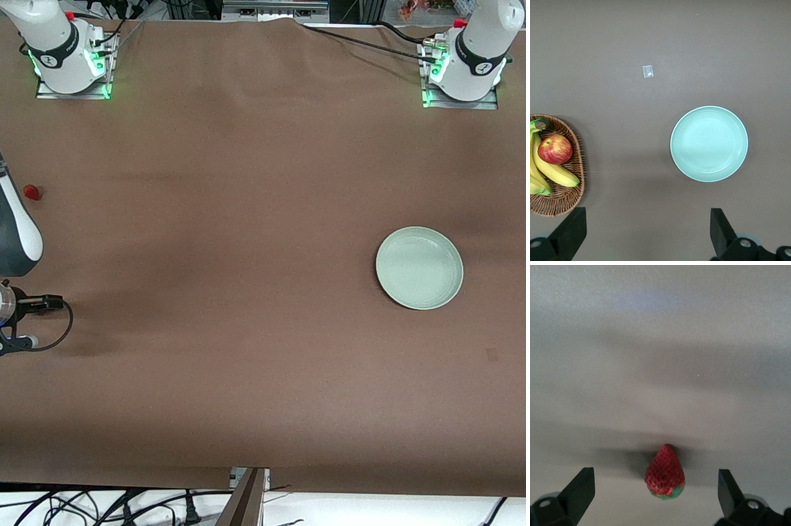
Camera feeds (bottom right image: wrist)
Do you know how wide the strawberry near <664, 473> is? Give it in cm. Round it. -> That'd be about 3cm.
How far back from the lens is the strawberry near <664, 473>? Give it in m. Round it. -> I'd estimate 0.15m.
